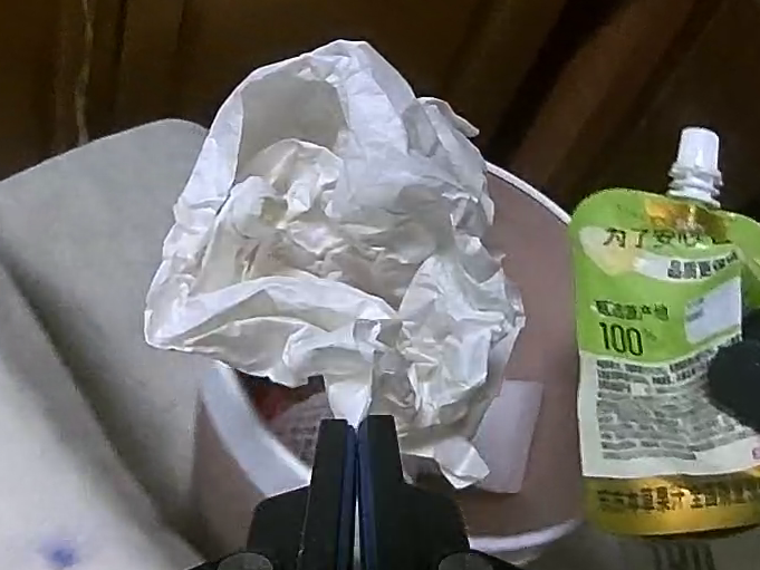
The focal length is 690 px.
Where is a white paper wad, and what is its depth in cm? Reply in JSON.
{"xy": [334, 211], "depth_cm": 13.5}
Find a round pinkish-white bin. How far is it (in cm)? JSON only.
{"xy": [241, 463], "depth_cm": 23.9}
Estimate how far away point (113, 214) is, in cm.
55.3
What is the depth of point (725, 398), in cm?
16.3
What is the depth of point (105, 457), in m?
0.232
